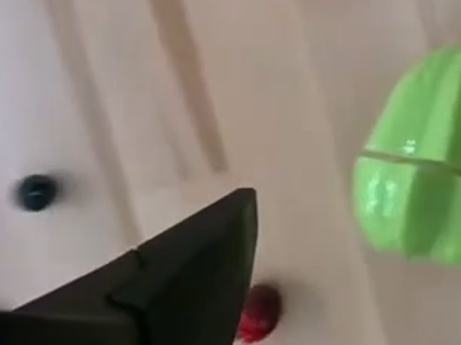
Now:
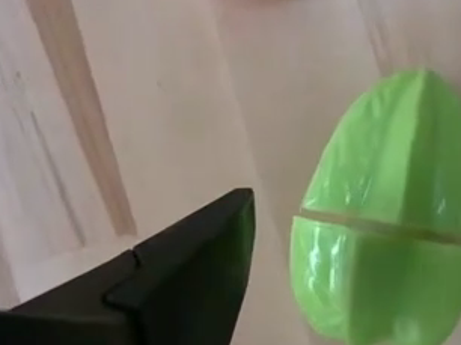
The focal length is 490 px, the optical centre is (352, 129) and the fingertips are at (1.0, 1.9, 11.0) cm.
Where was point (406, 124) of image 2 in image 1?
[451, 89]
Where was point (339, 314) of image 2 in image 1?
[392, 233]
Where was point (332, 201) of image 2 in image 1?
[389, 145]
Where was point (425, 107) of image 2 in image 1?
out of view
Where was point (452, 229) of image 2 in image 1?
out of view
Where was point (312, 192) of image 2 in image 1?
[374, 137]
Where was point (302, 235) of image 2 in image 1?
[364, 168]
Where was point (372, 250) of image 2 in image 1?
[422, 184]
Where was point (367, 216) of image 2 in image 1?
[418, 158]
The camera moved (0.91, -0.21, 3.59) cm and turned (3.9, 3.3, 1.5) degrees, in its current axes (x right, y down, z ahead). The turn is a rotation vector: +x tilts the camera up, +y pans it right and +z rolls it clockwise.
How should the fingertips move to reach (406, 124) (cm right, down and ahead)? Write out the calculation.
Match in image 1: (451, 89)
Lens distortion: small
Without the rotation = (451, 89) rotated by (-3.9, -3.3, -1.5) degrees = (421, 120)
Disparity in x = 421 - 406 = 15 px
Pixels from centre = 421 - 352 = 69 px
Depth = (focal length * move right - pixels from centre * move ahead) / disparity = (490 * 0.91 - 69 * 3.59) / 15 = (445.9 - 247.71) / 15 = 198.19 / 15 = 13.2 cm
Right of the camera = (x - centre x) * depth / focal length = (406 - 352) * 13.2 / 490 = 1.5 cm
Down from the camera = (y - centre y) * depth / focal length = (124 - 129) * 13.2 / 490 = -0.1 cm
Offset = (right, down, depth) - fingertips = (1.5, -0.1, 13.2) - (1.0, 1.9, 11.0) = (0.5, -2.0, 2.2) cm
Between the fingers? no
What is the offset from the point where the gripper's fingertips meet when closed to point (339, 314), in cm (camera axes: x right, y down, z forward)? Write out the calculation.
Match in image 1: (392, 233)
Lens distortion: small
Without the rotation = (392, 233) rotated by (-3.9, -3.3, -1.5) degrees = (367, 267)
Disparity in y = 267 - 314 = -47 px
Pixels from centre = 267 - 129 = 138 px
Depth = (focal length * move down - pixels from centre * move ahead) / disparity = (490 * (-0.21) - 138 * 3.59) / (-47) = (-102.9 - 495.42) / (-47) = -598.32 / (-47) = 12.7 cm
Right of the camera = (x - centre x) * depth / focal length = (339 - 352) * 12.7 / 490 = -0.3 cm
Down from the camera = (y - centre y) * depth / focal length = (314 - 129) * 12.7 / 490 = 4.8 cm
Offset = (right, down, depth) - fingertips = (-0.3, 4.8, 12.7) - (1.0, 1.9, 11.0) = (-1.3, 2.9, 1.7) cm
Between the fingers? no
